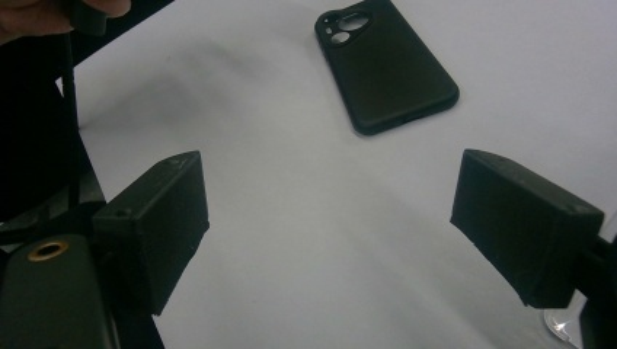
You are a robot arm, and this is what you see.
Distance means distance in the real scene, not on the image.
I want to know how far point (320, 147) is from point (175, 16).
35.9 centimeters
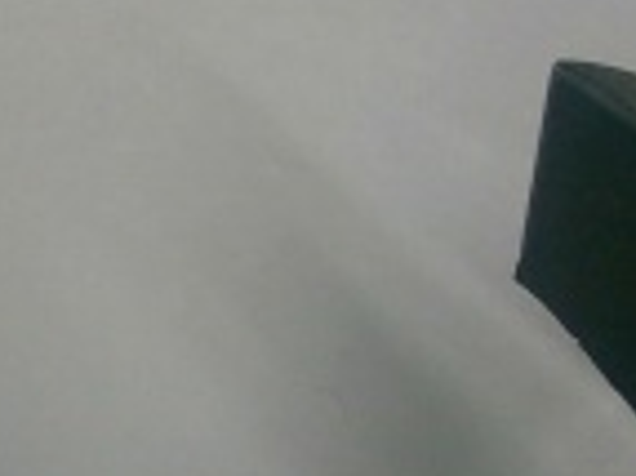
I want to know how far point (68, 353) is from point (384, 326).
5.2 centimeters
